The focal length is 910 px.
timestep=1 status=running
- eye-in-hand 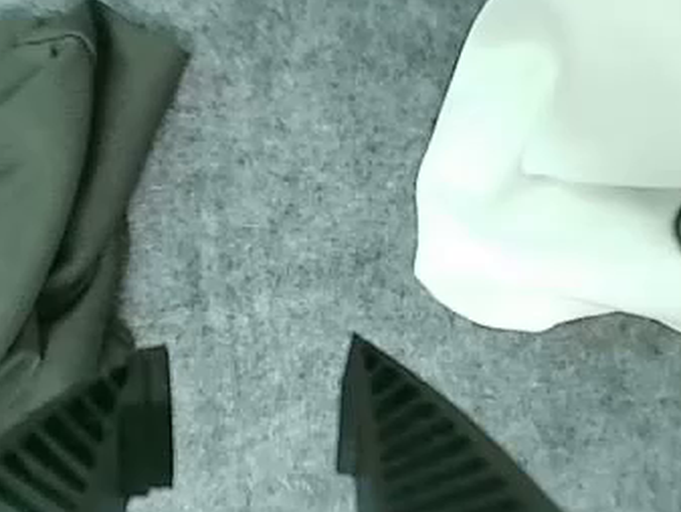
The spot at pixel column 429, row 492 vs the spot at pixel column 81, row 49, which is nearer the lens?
Between the spot at pixel column 429, row 492 and the spot at pixel column 81, row 49, the one more in the foreground is the spot at pixel column 429, row 492.

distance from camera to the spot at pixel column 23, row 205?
Measured from the camera, the spot at pixel column 23, row 205 is 196 mm away.

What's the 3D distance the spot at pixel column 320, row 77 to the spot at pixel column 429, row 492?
A string stretched from the spot at pixel column 320, row 77 to the spot at pixel column 429, row 492 would measure 133 mm.

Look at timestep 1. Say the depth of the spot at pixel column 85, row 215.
The spot at pixel column 85, row 215 has a depth from the camera of 208 mm.

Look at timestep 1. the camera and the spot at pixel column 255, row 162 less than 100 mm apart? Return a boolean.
False

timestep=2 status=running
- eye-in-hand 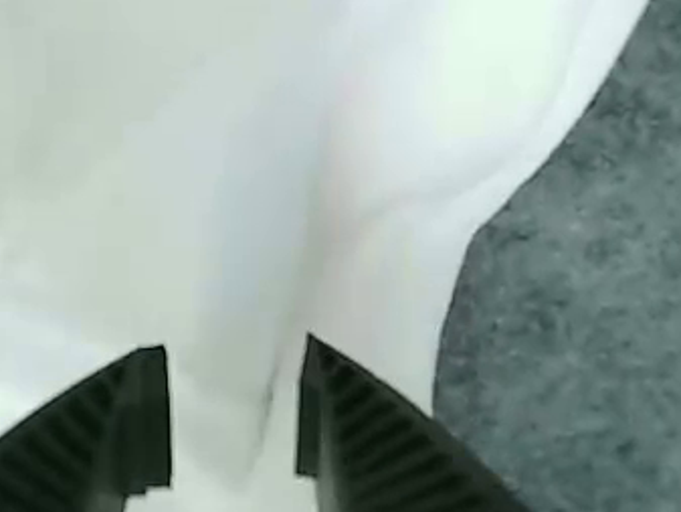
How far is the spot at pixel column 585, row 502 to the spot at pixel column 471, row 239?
The distance from the spot at pixel column 585, row 502 to the spot at pixel column 471, row 239 is 54 mm.

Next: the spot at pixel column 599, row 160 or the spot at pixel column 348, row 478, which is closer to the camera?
Comparing the spot at pixel column 599, row 160 with the spot at pixel column 348, row 478, the nearer to the camera is the spot at pixel column 348, row 478.

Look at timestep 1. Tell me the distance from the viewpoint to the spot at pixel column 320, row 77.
Along the camera's viewing axis, the spot at pixel column 320, row 77 is 215 mm out.

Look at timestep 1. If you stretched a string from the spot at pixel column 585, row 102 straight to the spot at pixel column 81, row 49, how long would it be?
The estimated distance from the spot at pixel column 81, row 49 to the spot at pixel column 585, row 102 is 105 mm.

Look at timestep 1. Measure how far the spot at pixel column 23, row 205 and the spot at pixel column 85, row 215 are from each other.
The distance separating the spot at pixel column 23, row 205 and the spot at pixel column 85, row 215 is roughly 16 mm.

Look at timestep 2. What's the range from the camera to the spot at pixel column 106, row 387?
The spot at pixel column 106, row 387 lies at roughly 118 mm from the camera.

